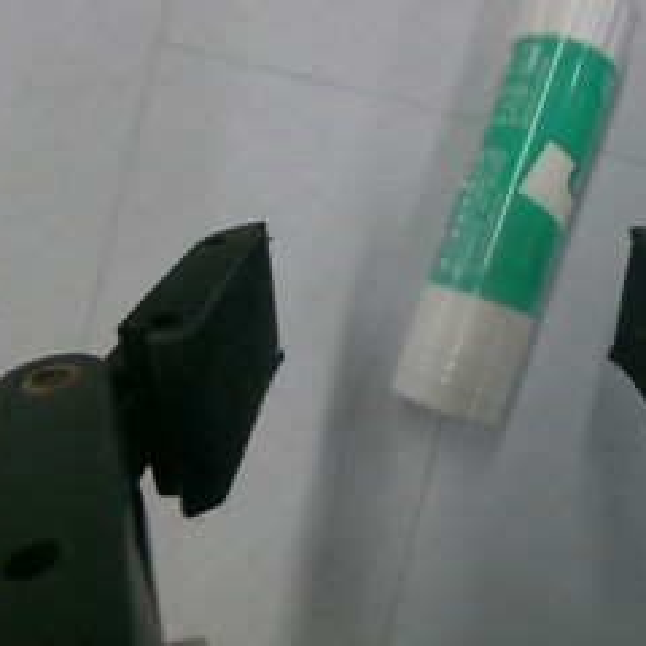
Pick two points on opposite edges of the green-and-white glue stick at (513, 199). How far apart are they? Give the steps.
Real size ≈ 2.3 cm
Opposite edges: (466, 183), (567, 217)
Size in the image = √((567 - 466)² + (217 - 183)²) = 107 px
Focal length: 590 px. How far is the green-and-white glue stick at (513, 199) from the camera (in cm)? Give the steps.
Depth = focal length · real size / size in the image = 590 · 2.3 / 107 = 12.7 cm
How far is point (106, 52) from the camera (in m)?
0.145
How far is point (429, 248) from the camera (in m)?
0.144
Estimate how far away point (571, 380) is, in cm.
14.4
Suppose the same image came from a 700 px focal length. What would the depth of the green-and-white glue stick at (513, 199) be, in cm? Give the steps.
Depth = focal length · real size / size in the image = 700 · 2.3 / 107 = 15.0 cm
